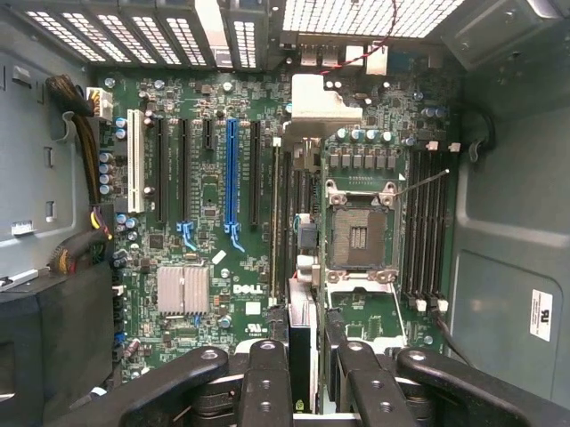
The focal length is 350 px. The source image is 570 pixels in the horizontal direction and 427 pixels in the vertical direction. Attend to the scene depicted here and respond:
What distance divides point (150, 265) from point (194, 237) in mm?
47

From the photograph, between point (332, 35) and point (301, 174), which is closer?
point (332, 35)

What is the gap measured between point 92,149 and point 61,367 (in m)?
0.169

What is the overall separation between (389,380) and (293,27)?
25.5 cm

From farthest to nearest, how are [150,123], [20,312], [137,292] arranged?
[137,292] → [150,123] → [20,312]

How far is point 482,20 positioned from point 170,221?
0.909ft

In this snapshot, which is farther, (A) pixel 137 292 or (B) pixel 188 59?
(A) pixel 137 292

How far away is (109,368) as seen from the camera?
28.9 centimetres

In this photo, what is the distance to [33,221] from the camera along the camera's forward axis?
230mm

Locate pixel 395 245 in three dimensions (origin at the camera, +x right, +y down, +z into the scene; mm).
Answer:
(104, 25, 326)

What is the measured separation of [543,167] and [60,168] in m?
0.341

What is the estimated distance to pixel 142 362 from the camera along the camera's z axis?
1.054 feet

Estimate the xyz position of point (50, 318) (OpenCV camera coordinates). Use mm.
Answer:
(-140, 60, 208)

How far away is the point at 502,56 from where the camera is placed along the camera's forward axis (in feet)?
0.769

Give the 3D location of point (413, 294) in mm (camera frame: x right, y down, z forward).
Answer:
(120, 72, 324)

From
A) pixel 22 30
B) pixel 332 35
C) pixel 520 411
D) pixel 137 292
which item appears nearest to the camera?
pixel 520 411

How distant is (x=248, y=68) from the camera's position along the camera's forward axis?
0.962 feet

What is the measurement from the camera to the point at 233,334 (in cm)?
32.5

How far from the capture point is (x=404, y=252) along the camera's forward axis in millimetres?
325

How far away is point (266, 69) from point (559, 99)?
212 millimetres

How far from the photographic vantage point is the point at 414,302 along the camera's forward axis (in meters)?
0.316

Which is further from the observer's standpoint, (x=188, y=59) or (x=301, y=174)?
(x=301, y=174)

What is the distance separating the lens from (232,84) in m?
0.305
